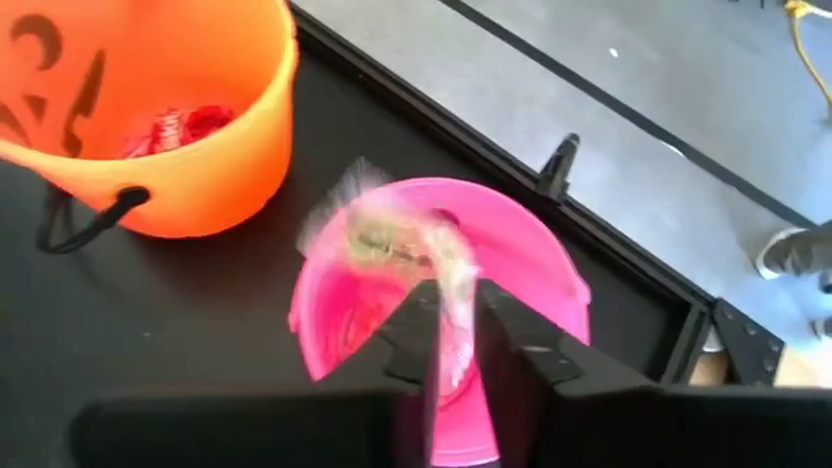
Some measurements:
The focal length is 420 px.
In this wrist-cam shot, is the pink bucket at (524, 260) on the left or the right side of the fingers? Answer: right
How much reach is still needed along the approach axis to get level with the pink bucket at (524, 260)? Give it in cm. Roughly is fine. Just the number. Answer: 13
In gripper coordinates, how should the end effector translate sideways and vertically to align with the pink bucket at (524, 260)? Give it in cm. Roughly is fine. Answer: right: 5; down: 5
